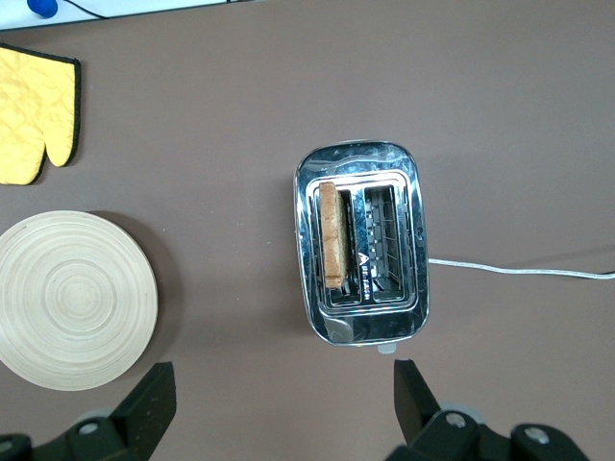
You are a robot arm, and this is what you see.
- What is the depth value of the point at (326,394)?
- Around 25.1 in
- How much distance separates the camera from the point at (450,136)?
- Around 24.1 in
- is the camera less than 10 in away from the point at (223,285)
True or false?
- False
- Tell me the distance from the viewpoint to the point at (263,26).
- Around 24.4 in
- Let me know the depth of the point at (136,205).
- Around 25.2 in
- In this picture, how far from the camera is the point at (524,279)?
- Around 24.3 in
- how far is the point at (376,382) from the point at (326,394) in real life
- Around 3.5 in
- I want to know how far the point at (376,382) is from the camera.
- Around 25.0 in
